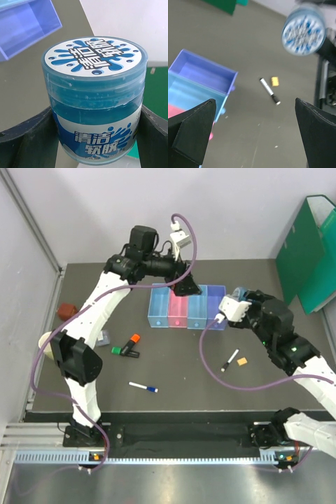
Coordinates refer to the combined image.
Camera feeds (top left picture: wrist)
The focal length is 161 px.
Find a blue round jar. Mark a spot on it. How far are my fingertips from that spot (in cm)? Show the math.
Where the fingertips would meet: at (98, 104), depth ≈ 14.9 cm
Blue round jar: at (94, 85), depth ≈ 7.7 cm
Ahead = object depth - fingertip depth = 7.7 - 14.9 = -7.2 cm
Right of the fingertips ≈ 0.0 cm
Down from the fingertips ≈ -1.9 cm
Straight-line distance = sqrt(ahead^2 + right^2 + down^2) = sqrt((-7.2)^2 + 0.0^2 + (-1.9)^2) = 7.4 cm
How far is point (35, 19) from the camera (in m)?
0.400
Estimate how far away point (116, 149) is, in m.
0.107
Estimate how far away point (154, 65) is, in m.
0.604
